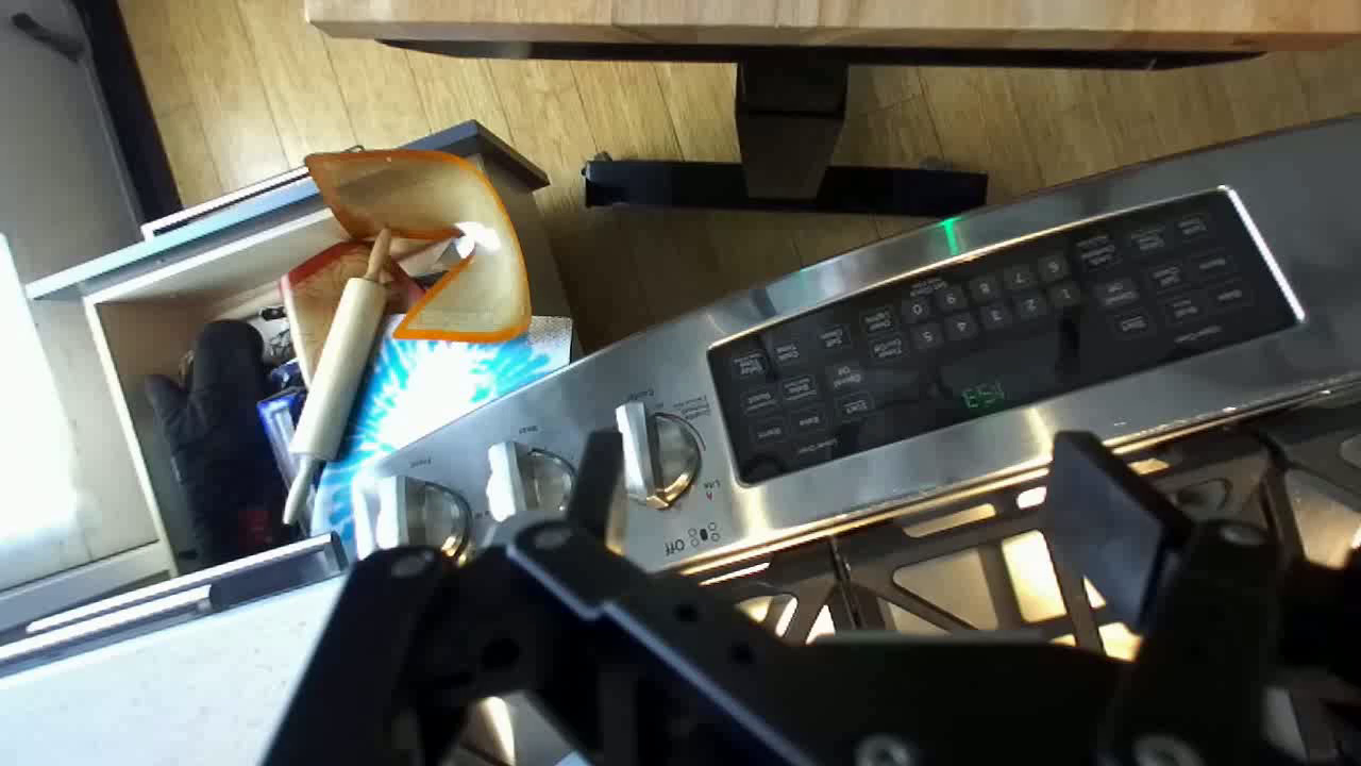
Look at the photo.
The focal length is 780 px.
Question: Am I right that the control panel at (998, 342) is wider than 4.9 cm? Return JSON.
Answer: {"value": true}

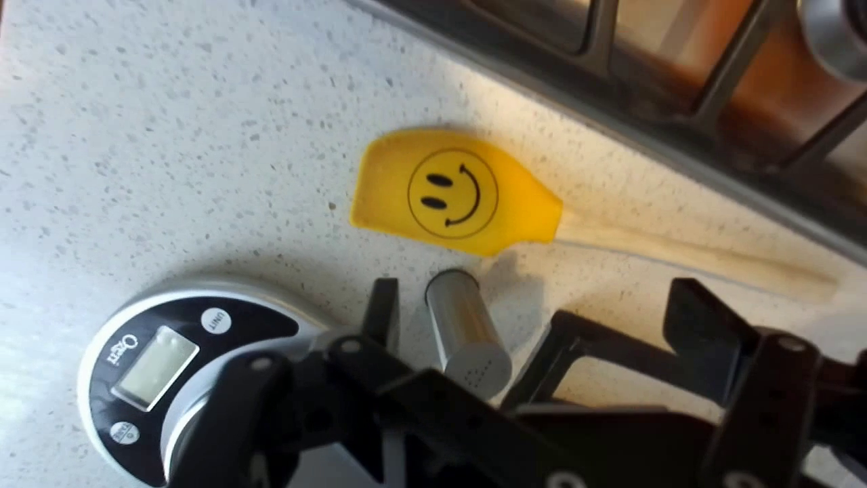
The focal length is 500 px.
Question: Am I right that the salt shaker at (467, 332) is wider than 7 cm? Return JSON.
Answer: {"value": false}

